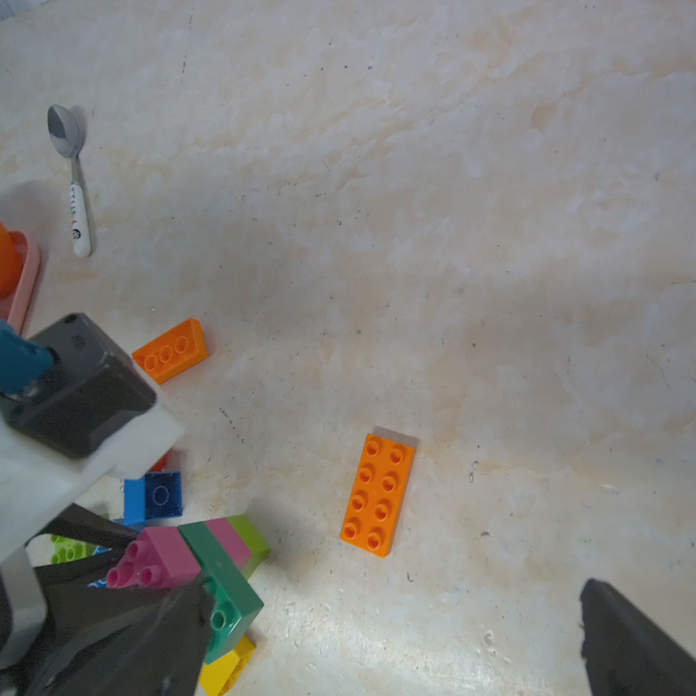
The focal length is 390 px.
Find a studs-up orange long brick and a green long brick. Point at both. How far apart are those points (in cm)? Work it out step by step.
Studs-up orange long brick: at (374, 506), depth ≈ 23.6 cm
Green long brick: at (258, 547), depth ≈ 25.5 cm
Gap across the image ≈ 8.3 cm
Depth gap = 25.5 − 23.6 = 1.9 cm
Straight-line distance = √(gap across the image² + depth gap²) = √(8.3² + 1.9²) = 8.5 cm
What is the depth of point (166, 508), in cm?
28.3
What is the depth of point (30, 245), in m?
0.391
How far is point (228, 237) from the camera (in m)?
0.327
